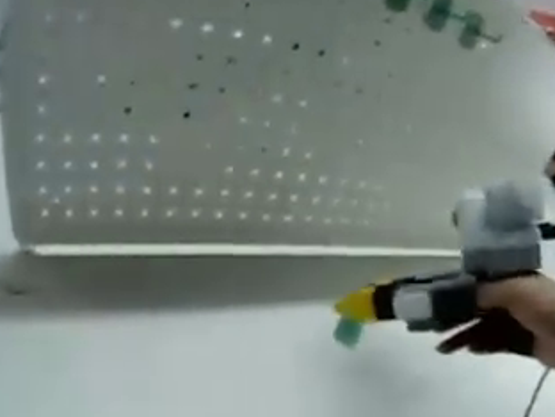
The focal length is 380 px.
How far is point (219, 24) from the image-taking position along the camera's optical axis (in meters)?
0.28

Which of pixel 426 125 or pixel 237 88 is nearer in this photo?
pixel 237 88

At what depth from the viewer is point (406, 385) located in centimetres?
31.8

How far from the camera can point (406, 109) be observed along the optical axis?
38.2 centimetres

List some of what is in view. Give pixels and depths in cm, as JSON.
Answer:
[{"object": "board", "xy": [230, 72], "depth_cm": 30.9}]

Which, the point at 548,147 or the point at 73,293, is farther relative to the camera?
the point at 548,147

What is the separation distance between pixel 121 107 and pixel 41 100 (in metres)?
0.07

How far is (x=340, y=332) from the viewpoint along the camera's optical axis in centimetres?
35.7

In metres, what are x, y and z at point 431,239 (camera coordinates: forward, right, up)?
(0.529, 0.227, -0.042)

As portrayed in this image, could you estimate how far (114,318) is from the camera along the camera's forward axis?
0.30m

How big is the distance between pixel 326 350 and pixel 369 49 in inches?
11.35

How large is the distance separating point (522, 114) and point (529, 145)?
0.07 metres

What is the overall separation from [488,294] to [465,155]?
0.26 metres

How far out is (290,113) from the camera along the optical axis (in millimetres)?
350

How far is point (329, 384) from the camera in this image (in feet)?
0.99

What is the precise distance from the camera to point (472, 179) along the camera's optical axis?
1.578ft

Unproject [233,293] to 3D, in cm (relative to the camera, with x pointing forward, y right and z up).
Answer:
(37.3, -4.5, -8.3)

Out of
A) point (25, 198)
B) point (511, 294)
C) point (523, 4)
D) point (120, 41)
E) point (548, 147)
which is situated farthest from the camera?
point (523, 4)
